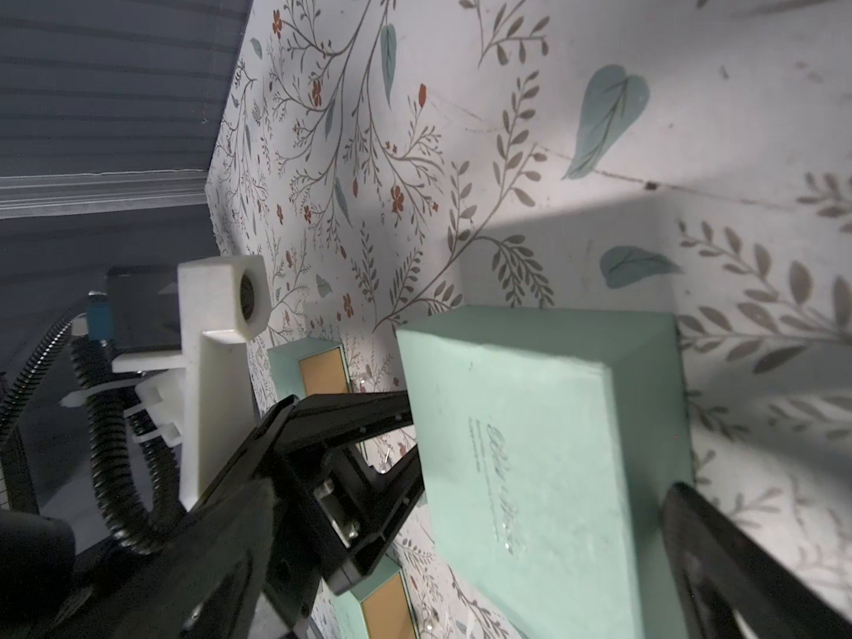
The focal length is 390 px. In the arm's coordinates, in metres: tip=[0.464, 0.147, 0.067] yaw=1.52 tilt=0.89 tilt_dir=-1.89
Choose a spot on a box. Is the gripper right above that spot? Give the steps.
Box: at (547, 399)
Going straight down, the gripper lands at: (528, 467)
Offset right in the picture ≈ 0.006 m
Offset up in the picture ≈ 0.022 m
Picture right, in the arm's axes = (cos(yaw), sin(yaw)) = (cos(1.52), sin(1.52)) = (0.051, 0.999)
Picture up, in the arm's axes = (-sin(yaw), cos(yaw)) = (-0.999, 0.051)
Move = offset right × picture right + offset up × picture up = 0.006 × (0.051, 0.999) + 0.022 × (-0.999, 0.051) = (-0.022, 0.007) m
New position = tip + move = (0.464, 0.147) + (-0.022, 0.007) = (0.442, 0.154) m
Distance to move = √((-0.022)² + 0.007²) = 0.023 m
Lined up (within 0.02 m)? 0.023 ≥ 0.02, so no
